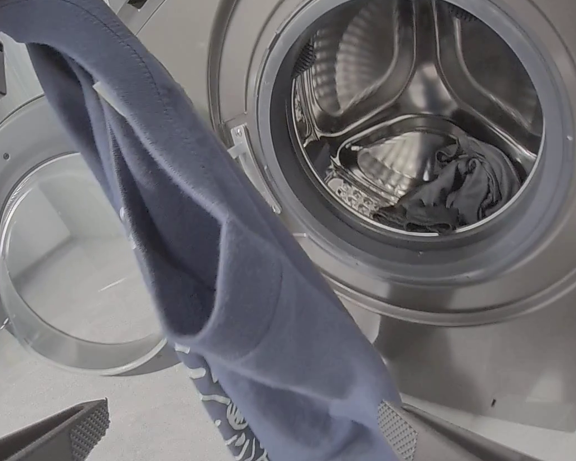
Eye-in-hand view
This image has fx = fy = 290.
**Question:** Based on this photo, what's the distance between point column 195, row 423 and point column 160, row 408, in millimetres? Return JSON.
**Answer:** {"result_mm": 134}

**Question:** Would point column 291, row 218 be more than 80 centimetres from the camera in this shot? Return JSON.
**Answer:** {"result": false}

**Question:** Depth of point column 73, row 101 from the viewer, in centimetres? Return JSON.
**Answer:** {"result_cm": 12.0}

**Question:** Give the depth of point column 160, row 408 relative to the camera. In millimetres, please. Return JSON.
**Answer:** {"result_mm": 621}

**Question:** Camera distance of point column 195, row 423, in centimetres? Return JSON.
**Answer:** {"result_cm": 56.1}

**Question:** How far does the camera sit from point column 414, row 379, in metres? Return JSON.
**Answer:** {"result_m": 0.443}

